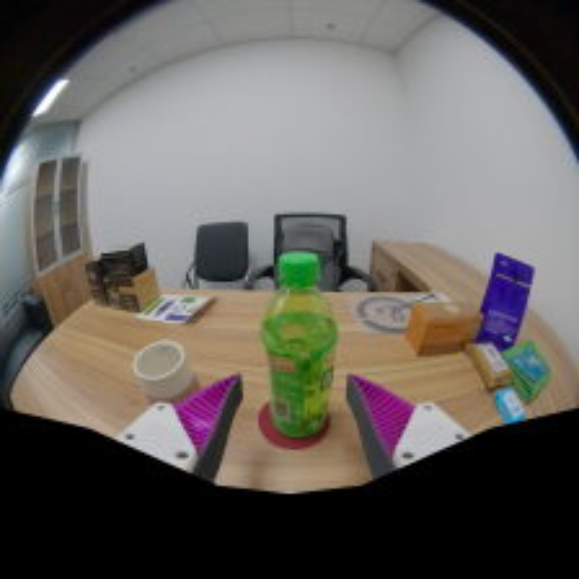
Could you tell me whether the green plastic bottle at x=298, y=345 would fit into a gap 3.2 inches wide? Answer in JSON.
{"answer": true}
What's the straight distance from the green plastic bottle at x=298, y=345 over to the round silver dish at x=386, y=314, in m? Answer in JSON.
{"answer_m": 0.402}
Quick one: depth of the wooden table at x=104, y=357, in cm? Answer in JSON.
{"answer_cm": 31.5}
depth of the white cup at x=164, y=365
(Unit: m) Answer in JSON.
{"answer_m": 0.269}
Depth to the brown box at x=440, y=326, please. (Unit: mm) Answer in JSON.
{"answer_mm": 320}
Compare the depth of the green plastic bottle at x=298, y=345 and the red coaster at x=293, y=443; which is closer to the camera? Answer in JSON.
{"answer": "green plastic bottle"}
